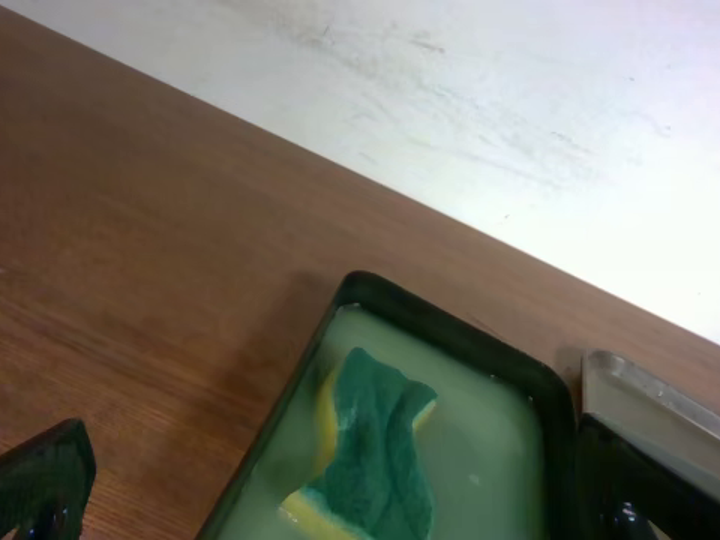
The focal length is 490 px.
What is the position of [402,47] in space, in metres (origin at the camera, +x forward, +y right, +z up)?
(0.547, 0.047, 0.249)

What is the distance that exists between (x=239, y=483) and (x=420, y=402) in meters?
0.119

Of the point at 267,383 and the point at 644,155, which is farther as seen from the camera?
the point at 644,155

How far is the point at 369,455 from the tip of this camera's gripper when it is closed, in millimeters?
181

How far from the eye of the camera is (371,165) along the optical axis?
0.623 m

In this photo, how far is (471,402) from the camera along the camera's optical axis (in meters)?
0.370

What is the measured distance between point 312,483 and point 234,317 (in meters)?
0.142

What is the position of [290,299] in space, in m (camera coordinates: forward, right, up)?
(0.382, -0.055, -0.023)

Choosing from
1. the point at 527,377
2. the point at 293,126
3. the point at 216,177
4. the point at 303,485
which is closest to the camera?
the point at 303,485

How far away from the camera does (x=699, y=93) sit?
52.4 cm

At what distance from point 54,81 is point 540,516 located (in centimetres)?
58.9

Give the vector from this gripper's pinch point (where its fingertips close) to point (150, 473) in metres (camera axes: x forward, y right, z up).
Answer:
(0.140, -0.098, -0.067)

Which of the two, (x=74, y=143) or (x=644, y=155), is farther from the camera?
(x=644, y=155)

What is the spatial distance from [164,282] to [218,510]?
0.172m

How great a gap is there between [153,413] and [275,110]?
444mm

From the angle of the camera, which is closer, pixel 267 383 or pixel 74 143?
pixel 267 383

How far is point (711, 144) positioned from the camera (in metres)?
0.548

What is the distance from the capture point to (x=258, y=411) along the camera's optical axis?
0.950 feet

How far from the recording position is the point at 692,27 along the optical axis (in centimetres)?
49.6

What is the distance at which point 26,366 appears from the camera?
0.813 feet

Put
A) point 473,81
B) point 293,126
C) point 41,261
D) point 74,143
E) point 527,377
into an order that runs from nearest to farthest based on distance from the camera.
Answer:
point 41,261
point 527,377
point 74,143
point 473,81
point 293,126

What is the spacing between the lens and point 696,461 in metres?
0.440

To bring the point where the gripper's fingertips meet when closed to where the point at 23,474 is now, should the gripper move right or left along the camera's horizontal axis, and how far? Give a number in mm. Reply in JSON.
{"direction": "left", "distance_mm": 46}

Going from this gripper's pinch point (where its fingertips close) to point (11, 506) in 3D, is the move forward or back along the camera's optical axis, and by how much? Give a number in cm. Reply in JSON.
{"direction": "back", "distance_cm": 2.5}

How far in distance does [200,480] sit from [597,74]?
0.543 metres

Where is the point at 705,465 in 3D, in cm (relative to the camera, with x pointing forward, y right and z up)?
(44.2, 30.6, -17.3)

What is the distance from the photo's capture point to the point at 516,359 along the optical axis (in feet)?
1.244
